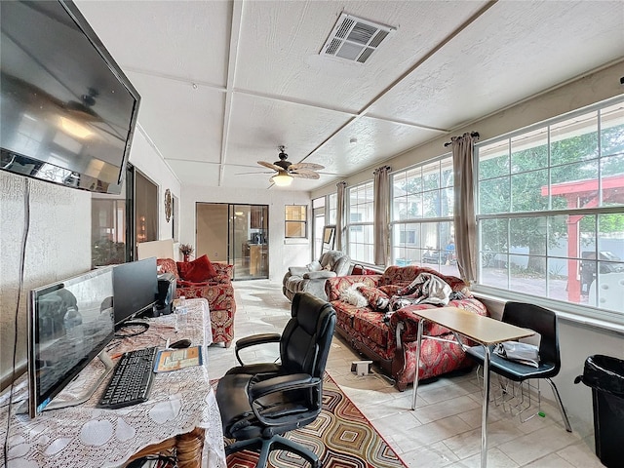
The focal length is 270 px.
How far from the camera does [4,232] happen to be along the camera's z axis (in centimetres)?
107

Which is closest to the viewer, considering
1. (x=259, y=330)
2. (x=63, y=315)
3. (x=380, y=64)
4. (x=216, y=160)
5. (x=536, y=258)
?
(x=63, y=315)

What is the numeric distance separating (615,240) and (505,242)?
84cm

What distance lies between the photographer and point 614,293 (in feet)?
6.67

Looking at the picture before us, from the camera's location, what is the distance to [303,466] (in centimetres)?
162

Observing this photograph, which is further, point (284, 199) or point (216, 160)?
point (284, 199)

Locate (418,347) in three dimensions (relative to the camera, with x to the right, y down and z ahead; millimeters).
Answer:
(864, 919, 2188)

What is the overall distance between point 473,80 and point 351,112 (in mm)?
1061

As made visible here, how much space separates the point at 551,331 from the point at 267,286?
18.8ft

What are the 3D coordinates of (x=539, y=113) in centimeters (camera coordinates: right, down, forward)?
(204, -108, 242)

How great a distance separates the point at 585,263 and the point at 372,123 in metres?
2.28

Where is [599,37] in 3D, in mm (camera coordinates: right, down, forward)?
(1783, -1220, 1679)

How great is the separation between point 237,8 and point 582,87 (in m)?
2.61

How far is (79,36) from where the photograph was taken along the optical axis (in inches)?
40.4

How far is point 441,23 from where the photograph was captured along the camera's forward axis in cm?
156

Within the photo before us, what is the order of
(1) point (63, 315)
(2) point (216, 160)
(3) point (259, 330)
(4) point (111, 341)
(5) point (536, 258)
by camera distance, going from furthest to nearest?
(2) point (216, 160)
(3) point (259, 330)
(5) point (536, 258)
(4) point (111, 341)
(1) point (63, 315)

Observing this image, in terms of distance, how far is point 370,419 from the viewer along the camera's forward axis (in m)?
2.02

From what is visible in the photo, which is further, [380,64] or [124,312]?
[380,64]

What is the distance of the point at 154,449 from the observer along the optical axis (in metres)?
0.92

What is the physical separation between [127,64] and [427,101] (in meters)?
2.46

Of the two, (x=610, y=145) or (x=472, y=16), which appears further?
(x=610, y=145)

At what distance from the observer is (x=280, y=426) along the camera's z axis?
137cm

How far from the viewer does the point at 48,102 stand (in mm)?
941
